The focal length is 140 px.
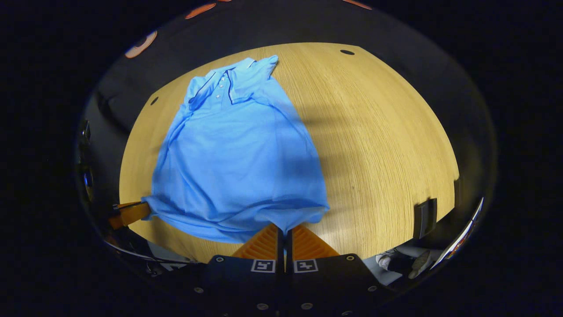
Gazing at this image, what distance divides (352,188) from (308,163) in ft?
0.23

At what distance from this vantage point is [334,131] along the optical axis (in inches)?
7.80

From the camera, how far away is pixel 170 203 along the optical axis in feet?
0.60

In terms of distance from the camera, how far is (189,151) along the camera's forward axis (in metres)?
0.22

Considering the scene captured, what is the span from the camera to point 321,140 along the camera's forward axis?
196 mm

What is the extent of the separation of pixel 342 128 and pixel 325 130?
0.094ft

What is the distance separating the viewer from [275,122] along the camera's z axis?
0.21 metres

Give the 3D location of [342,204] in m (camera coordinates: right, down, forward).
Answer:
(0.078, 0.061, 0.163)

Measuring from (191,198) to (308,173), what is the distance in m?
0.18

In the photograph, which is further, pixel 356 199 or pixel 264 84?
pixel 264 84

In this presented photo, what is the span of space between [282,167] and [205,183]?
0.398 feet

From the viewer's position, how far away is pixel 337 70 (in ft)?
0.85

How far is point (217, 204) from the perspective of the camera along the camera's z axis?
0.18 metres

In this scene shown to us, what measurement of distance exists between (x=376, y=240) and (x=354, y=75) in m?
0.38

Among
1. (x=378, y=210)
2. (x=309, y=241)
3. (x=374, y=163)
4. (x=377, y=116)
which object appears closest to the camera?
(x=309, y=241)

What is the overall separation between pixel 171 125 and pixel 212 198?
23.0 centimetres

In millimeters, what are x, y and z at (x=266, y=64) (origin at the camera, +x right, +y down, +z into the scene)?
(-39, -286, 277)

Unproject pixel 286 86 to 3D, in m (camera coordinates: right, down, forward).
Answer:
(0.009, -0.178, 0.251)

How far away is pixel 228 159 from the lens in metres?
0.20

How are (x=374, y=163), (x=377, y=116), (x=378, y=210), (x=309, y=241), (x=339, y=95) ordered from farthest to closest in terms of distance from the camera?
1. (x=339, y=95)
2. (x=377, y=116)
3. (x=374, y=163)
4. (x=378, y=210)
5. (x=309, y=241)

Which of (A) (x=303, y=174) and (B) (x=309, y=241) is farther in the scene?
(A) (x=303, y=174)

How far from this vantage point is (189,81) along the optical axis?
14.11 inches
